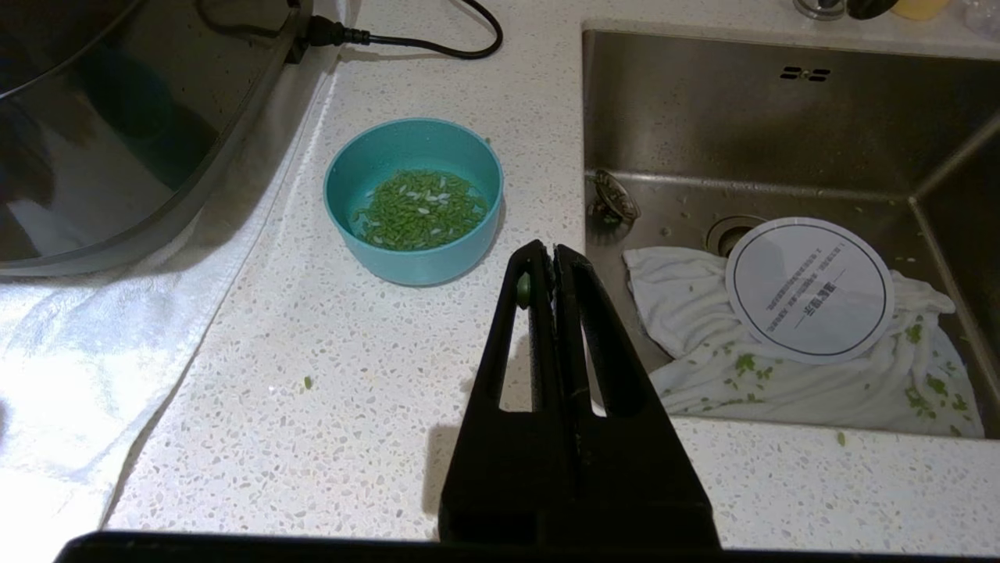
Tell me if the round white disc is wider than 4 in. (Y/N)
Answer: Y
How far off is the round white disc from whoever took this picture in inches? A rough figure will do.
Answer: Approximately 22 in.
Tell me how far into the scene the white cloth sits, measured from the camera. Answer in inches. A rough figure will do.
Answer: The depth is 21 in.
